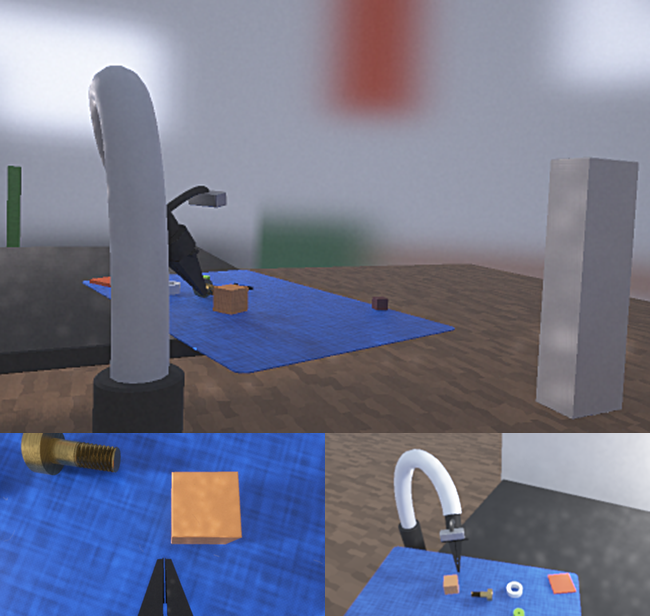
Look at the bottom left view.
In which direction and by how much should the end effector translate sideways to align with the cube? Roughly is fine. Don't use digits. -> three centimetres right
Relative to the gripper's current aim, how far over and up or down is the bolt? Roughly is fine. Don't use digits. -> seven centimetres left, then six centimetres up
If the gripper moves 3.6 centimetres in the direction it points, is it still short of the bolt, or not? Write 1 for yes and 0 for no. -> 1
What up/down adjustment of the end effector, in its own frame, centers it on the cube? Roughly is fine. Don't use digits. -> three centimetres up
